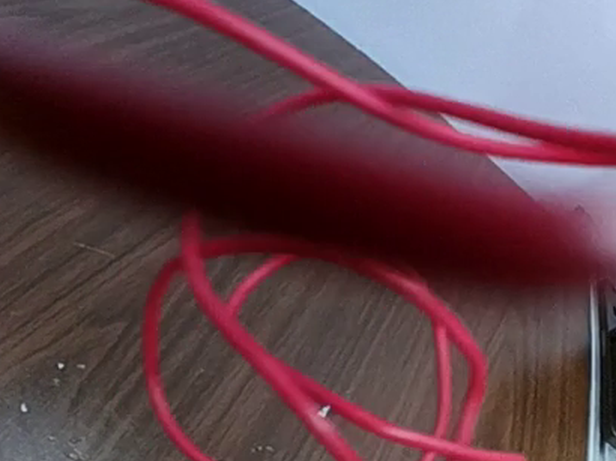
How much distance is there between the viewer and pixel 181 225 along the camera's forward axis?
0.784 ft

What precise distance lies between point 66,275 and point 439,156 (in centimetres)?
33.3

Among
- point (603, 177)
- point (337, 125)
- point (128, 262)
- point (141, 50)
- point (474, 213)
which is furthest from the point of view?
point (603, 177)

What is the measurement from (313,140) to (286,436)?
8.18 inches

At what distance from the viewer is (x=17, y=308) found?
171mm

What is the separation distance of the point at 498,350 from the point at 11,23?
1.225 ft

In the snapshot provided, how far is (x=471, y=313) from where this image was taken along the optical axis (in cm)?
31.2

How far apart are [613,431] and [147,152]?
35.6cm

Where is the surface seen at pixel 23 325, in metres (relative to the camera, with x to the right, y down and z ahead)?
(-0.108, 0.036, 0.168)

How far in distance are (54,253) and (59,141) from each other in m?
0.067

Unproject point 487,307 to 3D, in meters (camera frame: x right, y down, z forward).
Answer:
(0.121, 0.052, 0.325)

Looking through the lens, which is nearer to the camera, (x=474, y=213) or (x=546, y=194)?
(x=474, y=213)

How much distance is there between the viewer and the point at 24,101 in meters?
0.234

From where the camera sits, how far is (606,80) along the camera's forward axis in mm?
458

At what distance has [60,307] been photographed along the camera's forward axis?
182mm

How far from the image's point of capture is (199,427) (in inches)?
7.12

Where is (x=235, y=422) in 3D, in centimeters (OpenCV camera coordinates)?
(-2.9, 7.6, 19.0)

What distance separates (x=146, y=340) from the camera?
190mm

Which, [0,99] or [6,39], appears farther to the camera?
[6,39]

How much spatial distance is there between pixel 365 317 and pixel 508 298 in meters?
0.142

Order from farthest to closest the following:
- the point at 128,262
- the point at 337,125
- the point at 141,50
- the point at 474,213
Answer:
the point at 474,213
the point at 337,125
the point at 141,50
the point at 128,262

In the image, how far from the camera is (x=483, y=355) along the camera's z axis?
0.290 m

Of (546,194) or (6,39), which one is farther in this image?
(546,194)
